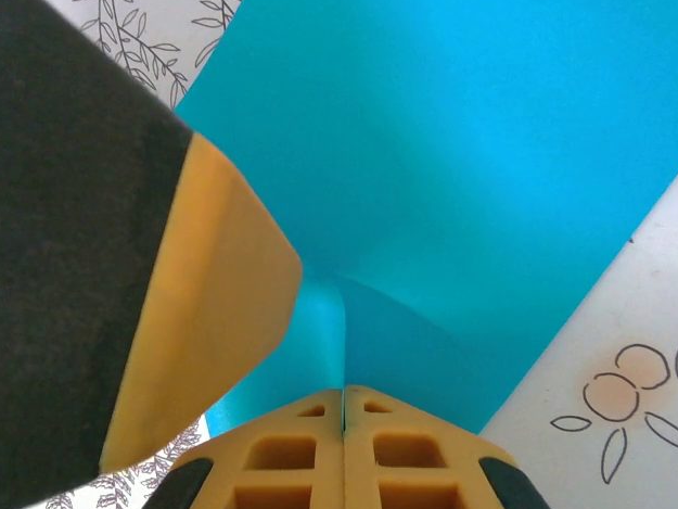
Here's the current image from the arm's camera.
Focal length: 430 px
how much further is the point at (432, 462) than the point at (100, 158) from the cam 3.2 cm, approximately.
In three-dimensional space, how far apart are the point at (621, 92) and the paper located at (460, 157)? Looks like 3.1 cm.
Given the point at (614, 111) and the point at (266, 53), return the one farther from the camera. The more distant is the point at (266, 53).
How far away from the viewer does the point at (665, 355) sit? Estimated at 7.8 cm.
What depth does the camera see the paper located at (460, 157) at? The depth is 8.7 cm.
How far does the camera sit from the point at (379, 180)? Roughly 9.2 cm.
